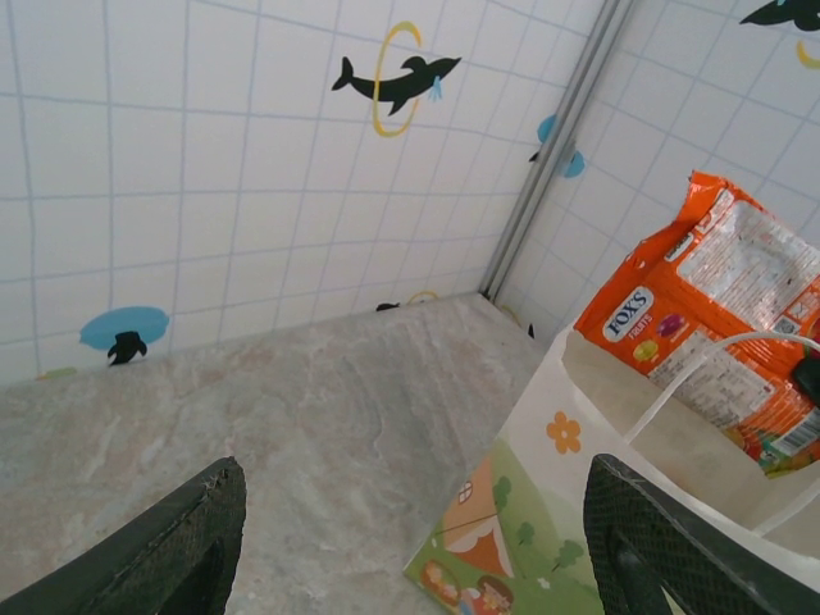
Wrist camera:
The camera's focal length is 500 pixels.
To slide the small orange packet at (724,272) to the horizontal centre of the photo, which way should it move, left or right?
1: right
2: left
2
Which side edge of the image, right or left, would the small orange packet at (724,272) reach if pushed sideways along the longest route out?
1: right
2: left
2
